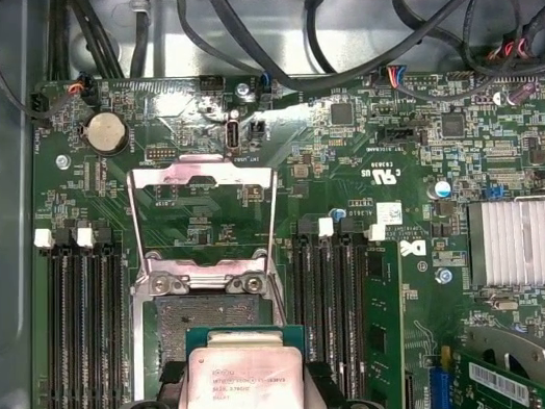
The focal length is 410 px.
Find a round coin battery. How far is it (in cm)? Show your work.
Position in the image: (106, 131)
Opposite edges: (90, 116), (122, 149)
Size in pixels = sqrt((122 - 90)**2 + (149 - 116)**2) = 46 px
Real size ~ 2.4 cm
Depth = focal length * real size / size in pixels = 410 * 2.4 / 46 = 21.4 cm
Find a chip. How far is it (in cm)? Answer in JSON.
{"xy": [241, 402], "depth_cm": 15.2}
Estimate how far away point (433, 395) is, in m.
0.20
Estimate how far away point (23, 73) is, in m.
0.21
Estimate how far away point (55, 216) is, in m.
0.21
